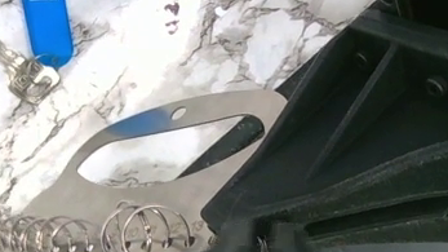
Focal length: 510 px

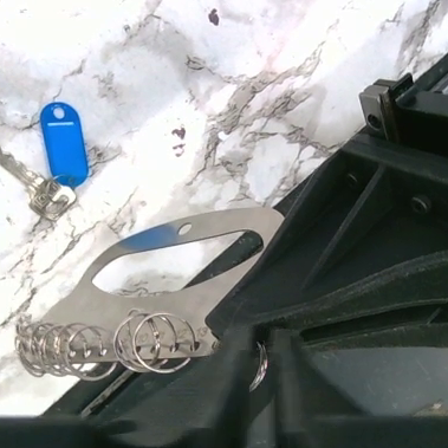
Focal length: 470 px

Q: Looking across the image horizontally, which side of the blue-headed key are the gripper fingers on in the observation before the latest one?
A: right
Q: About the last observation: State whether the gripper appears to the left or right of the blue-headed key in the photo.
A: right
